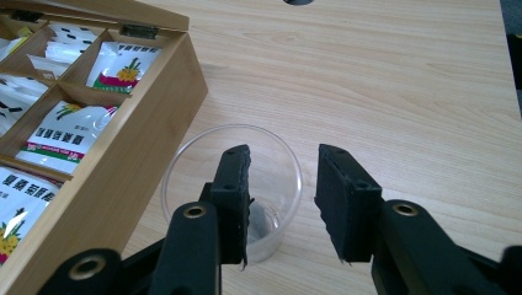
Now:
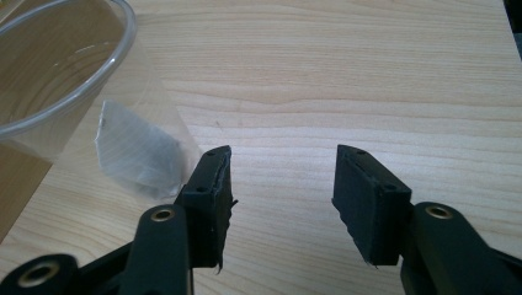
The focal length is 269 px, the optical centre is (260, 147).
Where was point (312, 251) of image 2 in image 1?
out of view
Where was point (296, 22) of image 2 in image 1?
[354, 107]
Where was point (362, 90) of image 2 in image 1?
[409, 184]
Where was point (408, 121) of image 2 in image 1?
[444, 218]
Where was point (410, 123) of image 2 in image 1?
[446, 221]
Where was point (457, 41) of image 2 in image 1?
[485, 152]
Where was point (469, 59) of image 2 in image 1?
[493, 172]
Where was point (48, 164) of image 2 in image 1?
[144, 207]
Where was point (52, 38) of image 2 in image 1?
[163, 105]
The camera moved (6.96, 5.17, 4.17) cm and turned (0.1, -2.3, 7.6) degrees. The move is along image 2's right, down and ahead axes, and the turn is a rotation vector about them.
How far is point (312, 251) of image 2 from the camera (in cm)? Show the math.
Match in image 1: out of view, so can't triangulate
Depth by eye ≈ 13.3 cm
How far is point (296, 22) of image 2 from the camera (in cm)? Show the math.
Match in image 1: (354, 107)
Lens distortion: small
With the camera's turn undone = (354, 107) rotated by (-0.1, 2.3, -7.6) degrees = (360, 94)
Parallax in y = 94 - 22 = 72 px
Pixels from centre = 94 - 147 = -53 px
Depth = (focal length × move down - pixels from centre × move ahead) / parallax = (269 × 5.17 - (-53) × 4.17) / 72 = (1390.73 - (-221.01)) / 72 = 1611.74 / 72 = 22.4 cm
